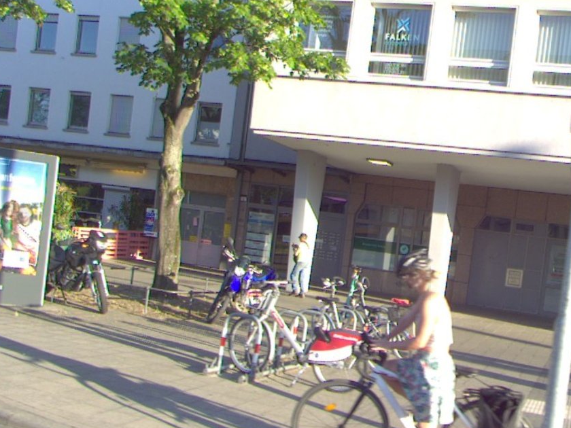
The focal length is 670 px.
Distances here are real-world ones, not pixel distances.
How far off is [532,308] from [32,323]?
15944mm

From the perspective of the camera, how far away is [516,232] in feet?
69.8

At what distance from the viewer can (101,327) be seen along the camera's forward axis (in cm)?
1020

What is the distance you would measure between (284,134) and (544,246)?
9382 millimetres

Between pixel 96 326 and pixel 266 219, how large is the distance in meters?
15.7

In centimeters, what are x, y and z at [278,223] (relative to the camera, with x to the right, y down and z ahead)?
(-16, 35, 2540)

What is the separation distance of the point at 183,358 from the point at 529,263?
15.7 metres

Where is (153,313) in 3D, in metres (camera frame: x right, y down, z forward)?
(-2.25, 1.73, 12.57)

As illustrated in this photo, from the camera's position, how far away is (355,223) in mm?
23969

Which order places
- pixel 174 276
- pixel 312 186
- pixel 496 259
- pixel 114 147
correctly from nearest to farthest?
pixel 174 276, pixel 312 186, pixel 496 259, pixel 114 147

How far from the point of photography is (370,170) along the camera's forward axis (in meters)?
22.3

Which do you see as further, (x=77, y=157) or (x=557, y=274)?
(x=77, y=157)

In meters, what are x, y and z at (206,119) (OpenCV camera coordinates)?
(-3.04, -3.65, 29.16)

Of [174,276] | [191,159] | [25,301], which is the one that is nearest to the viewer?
[25,301]

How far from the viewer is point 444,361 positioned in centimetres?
409

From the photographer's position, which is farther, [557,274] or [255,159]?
[255,159]

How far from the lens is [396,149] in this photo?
55.5 feet

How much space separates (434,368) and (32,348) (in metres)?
5.23

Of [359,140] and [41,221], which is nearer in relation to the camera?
[41,221]

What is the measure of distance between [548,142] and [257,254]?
13.4 metres

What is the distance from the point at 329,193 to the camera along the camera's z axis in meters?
24.6

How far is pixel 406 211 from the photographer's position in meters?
24.1

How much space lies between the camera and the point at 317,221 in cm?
2063
